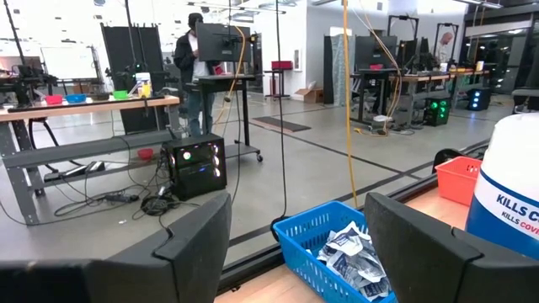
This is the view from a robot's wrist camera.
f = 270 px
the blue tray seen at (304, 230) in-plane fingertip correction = right 3.2 cm / down 15.9 cm
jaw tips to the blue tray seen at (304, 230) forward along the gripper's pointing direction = 20.4 cm
